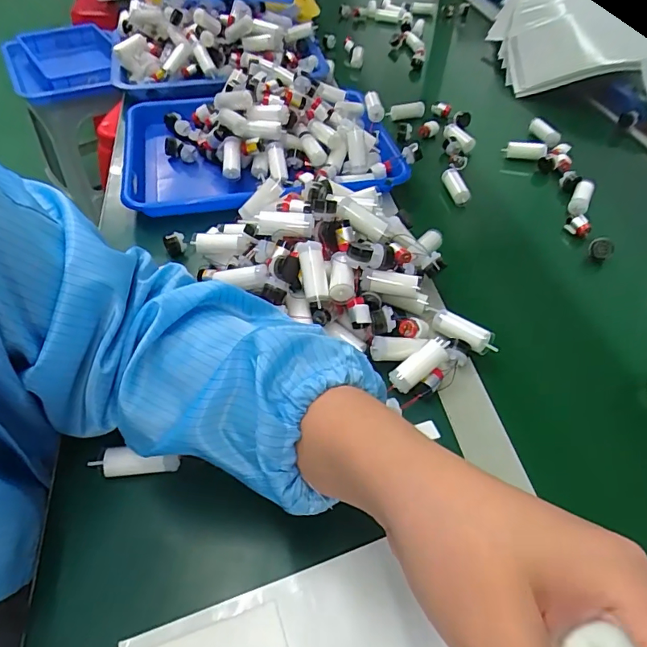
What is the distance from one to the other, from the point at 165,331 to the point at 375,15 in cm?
108.1

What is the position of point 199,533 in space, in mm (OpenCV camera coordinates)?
(-84, 142, 317)

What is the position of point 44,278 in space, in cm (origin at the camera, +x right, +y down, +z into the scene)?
(-14.6, -2.4, 24.6)

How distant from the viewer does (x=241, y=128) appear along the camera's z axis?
1.780 feet

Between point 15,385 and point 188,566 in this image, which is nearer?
point 15,385

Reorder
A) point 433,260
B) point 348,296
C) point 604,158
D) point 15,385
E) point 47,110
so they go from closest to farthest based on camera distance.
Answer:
point 15,385
point 348,296
point 433,260
point 604,158
point 47,110

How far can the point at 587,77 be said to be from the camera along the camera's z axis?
0.784 meters

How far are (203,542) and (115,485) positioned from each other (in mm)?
73

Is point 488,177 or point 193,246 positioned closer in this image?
point 193,246

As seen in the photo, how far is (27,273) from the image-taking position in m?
0.238

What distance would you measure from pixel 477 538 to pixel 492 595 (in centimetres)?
1.8

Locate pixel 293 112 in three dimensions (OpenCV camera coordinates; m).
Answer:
(-0.037, -0.257, 0.570)

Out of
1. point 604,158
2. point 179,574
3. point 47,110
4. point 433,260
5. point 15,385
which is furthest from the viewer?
point 47,110

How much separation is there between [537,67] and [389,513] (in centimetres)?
89.4

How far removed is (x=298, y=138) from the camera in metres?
0.590

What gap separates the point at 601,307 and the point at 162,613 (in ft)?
3.006

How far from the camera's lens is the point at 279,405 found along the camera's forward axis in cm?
23.2

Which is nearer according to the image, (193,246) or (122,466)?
(122,466)

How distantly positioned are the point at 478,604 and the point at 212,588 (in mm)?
201

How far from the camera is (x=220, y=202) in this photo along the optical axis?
526 mm

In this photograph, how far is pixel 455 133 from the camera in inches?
26.23

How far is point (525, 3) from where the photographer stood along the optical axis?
96.1 cm

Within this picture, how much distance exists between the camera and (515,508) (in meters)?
0.178
